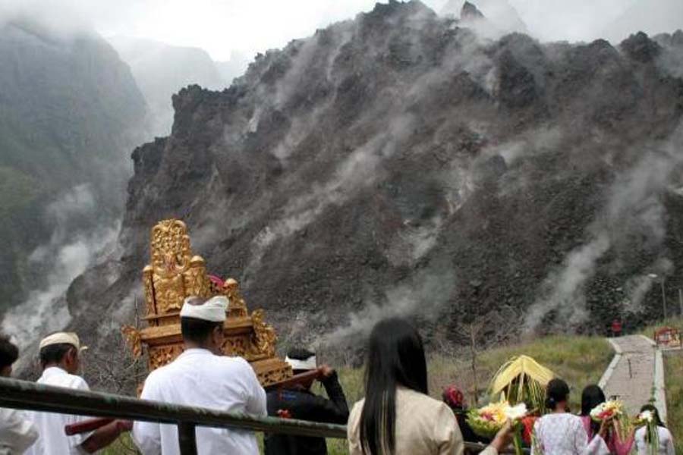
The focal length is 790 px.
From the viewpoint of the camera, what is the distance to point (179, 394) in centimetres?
312

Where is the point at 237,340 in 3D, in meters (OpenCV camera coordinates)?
(-0.62, 0.67, 4.70)

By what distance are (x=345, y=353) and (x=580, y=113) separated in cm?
2726

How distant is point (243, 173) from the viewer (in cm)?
6306

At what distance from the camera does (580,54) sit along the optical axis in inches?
2389

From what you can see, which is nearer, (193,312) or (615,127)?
(193,312)

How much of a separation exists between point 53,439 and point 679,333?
91.1ft

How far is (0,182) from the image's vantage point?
67.4 metres

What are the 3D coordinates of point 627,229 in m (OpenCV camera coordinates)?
(16.36, 0.11, 45.00)

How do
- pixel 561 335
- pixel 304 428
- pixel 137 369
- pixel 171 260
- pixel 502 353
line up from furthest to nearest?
pixel 561 335 → pixel 502 353 → pixel 137 369 → pixel 171 260 → pixel 304 428

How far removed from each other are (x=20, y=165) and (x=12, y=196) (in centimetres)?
382

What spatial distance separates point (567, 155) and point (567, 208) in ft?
19.6

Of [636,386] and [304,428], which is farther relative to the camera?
[636,386]

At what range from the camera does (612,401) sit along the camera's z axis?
16.1 feet

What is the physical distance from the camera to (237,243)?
55.7m

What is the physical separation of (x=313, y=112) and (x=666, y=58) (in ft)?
92.5

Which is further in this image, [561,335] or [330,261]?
[330,261]

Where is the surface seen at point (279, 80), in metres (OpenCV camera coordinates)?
(-5.89, -13.98, 75.06)

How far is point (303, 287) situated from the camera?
155 feet

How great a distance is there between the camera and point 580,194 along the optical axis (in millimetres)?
47125

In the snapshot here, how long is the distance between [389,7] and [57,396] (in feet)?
241

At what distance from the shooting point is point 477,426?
3.48m

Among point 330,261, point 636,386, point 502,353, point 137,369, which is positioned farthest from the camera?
point 330,261
